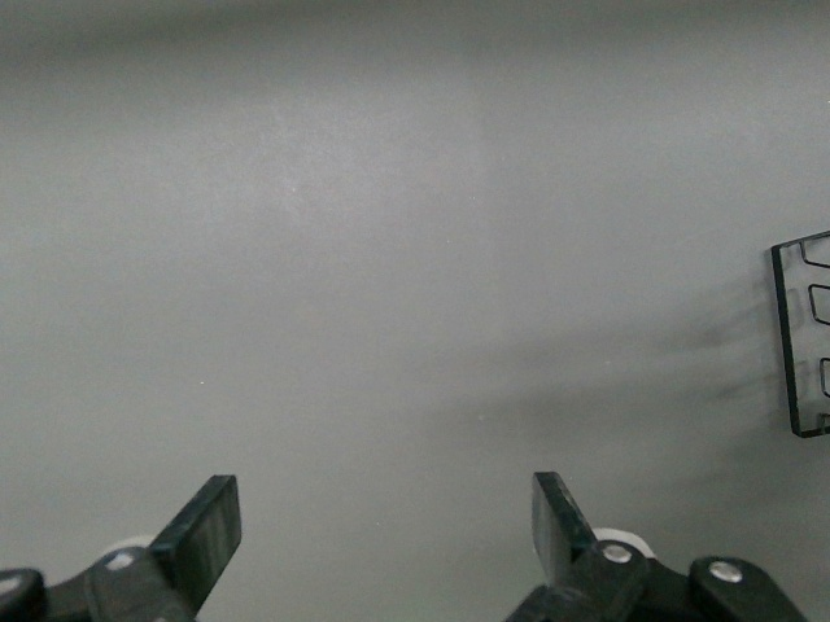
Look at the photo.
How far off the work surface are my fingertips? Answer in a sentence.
I'd estimate 0.412 metres.
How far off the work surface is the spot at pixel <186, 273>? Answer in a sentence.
Its height is 0.000 metres.
